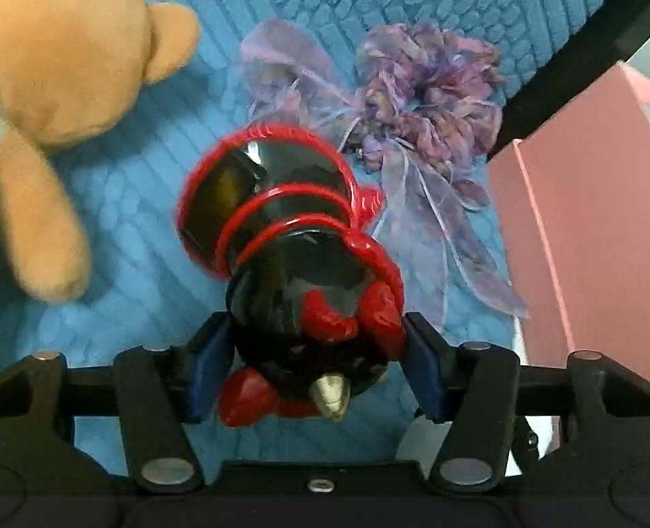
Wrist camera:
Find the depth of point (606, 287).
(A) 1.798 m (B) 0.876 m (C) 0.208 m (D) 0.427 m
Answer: C
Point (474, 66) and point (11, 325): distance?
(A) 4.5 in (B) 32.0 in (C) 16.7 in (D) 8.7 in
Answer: D
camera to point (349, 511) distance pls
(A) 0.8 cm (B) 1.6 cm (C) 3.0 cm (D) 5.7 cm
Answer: D
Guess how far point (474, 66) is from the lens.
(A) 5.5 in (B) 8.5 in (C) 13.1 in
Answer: B
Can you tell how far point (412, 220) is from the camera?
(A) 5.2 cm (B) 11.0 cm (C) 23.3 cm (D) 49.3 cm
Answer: C
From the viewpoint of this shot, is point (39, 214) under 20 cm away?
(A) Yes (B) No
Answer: A
